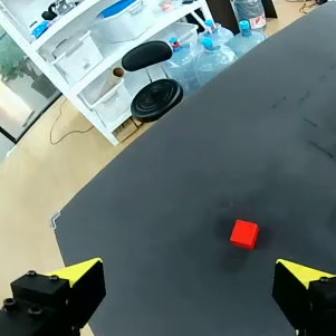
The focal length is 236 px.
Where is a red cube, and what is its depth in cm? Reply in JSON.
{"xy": [244, 232], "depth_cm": 30.1}
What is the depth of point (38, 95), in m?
2.61
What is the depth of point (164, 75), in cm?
136.9
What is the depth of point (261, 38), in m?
1.18
